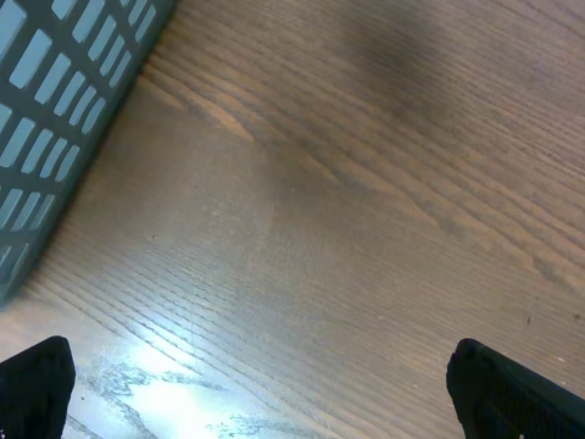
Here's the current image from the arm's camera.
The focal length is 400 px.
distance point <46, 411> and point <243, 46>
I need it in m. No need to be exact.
0.30 m.

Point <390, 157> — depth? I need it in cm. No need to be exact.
32 cm.

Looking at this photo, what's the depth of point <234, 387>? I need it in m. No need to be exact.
0.30 m.

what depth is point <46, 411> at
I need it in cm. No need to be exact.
8 cm.

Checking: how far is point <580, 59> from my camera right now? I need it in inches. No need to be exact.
14 in.

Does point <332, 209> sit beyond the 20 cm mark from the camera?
Yes.

